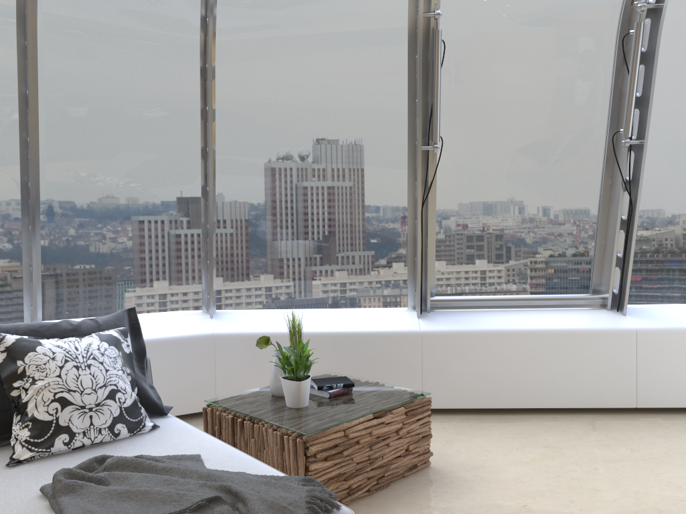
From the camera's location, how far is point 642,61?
408 centimetres

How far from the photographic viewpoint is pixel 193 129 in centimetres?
445

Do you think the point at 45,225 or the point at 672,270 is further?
the point at 672,270

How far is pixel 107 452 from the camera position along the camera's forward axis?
8.03 ft

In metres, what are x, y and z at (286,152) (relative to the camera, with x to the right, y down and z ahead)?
(-0.43, -0.80, 4.53)

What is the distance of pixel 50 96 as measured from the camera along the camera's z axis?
394 centimetres

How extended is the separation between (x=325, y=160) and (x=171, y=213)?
1.25 m

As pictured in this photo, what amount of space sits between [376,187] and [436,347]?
129cm

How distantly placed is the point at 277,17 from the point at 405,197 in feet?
5.25

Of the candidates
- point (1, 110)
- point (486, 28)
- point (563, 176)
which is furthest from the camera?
point (563, 176)

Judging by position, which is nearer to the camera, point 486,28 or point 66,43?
point 66,43

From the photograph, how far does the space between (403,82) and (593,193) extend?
167 centimetres

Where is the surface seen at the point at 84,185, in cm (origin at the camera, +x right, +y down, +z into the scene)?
(-183, -51, 421)

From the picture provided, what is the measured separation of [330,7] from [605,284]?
115 inches

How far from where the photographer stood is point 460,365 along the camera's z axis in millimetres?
4352

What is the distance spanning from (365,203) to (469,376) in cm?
152

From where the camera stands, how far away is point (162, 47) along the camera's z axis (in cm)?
417

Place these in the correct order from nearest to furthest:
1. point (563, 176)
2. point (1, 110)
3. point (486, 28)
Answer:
point (1, 110) → point (486, 28) → point (563, 176)

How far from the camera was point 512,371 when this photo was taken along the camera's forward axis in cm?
433

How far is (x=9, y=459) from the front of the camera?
2345 millimetres

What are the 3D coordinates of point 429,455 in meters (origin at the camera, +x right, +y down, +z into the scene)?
(0.49, 1.13, 3.38)

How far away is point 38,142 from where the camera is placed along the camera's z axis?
397 centimetres
